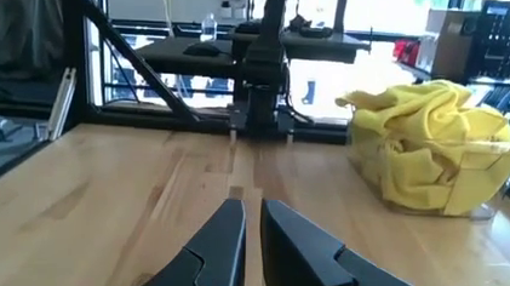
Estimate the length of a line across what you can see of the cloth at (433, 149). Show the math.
Real size: about 17.9 cm
Edge pixels: (424, 84), (443, 213)
Apparent size = sqrt((443 - 424)^2 + (213 - 84)^2) = 130 px
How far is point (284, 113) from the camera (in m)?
0.796
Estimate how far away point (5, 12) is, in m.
2.365
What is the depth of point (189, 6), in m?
3.315
